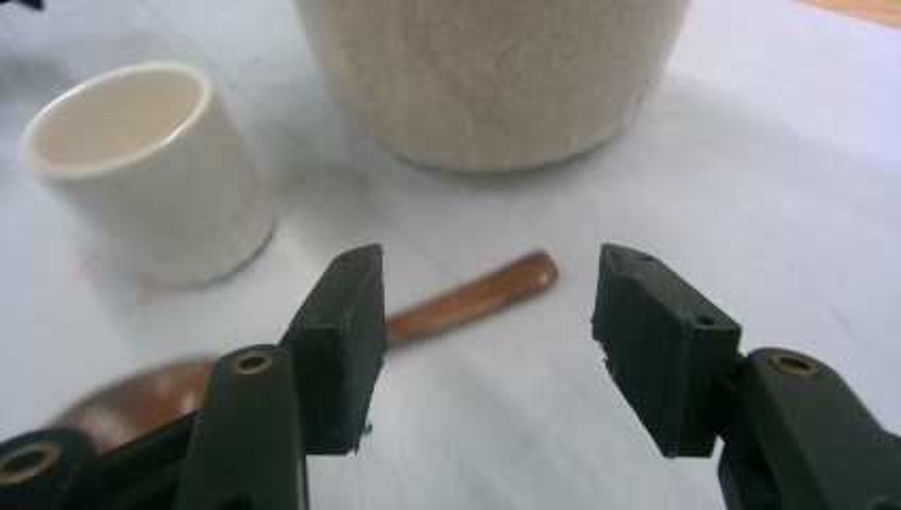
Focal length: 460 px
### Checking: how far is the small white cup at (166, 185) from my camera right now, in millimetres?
154mm

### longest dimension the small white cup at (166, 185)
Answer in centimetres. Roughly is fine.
9cm

